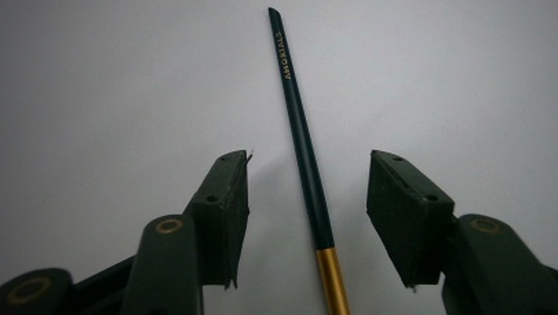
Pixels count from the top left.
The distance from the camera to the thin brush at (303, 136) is 5.0 in.
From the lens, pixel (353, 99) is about 5.2 in away.
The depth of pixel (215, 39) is 5.5 in.
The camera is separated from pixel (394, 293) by 4.6 in.
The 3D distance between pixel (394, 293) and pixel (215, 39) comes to 5.3 in.
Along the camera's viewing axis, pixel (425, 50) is 5.3 in out.
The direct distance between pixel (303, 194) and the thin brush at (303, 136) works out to 1.0 in.
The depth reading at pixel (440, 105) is 5.1 in.
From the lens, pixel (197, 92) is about 5.3 in away.
